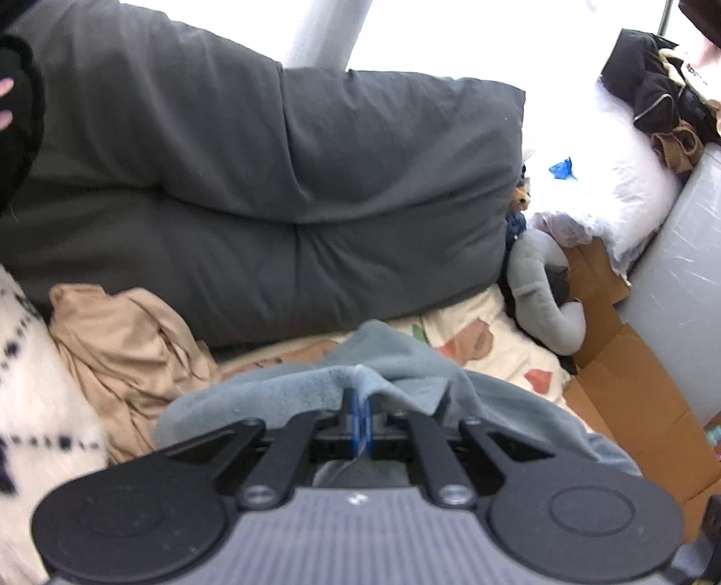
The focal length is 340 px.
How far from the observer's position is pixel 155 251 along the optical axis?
307 mm

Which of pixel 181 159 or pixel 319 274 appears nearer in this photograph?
pixel 181 159

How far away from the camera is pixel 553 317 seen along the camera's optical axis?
0.601 meters

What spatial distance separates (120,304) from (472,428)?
12.13 inches

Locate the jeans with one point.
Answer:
(316, 383)

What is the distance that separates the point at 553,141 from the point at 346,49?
54.5cm

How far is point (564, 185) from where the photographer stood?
25.96 inches

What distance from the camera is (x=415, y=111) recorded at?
1.289 ft

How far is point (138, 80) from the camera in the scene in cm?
23.2

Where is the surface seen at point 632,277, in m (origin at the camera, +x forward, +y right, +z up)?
(0.625, 0.664, 0.053)

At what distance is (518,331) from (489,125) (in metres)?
0.430

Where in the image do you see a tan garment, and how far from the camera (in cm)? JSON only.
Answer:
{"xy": [122, 342], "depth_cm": 24.7}

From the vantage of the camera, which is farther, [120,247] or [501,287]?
[501,287]

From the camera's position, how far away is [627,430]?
23.72 inches

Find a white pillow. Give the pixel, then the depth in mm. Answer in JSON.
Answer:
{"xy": [609, 180], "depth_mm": 574}

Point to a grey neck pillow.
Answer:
[541, 293]

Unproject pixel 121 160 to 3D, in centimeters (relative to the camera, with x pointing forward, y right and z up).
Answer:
(25.9, -24.0, 14.0)

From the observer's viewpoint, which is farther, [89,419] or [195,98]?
[195,98]

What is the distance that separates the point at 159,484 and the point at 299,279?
363 mm

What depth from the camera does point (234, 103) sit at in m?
0.312

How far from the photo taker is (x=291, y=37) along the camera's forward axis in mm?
354

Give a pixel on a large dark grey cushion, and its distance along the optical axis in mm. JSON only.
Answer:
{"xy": [271, 180], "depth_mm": 342}

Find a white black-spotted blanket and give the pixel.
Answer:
(32, 360)
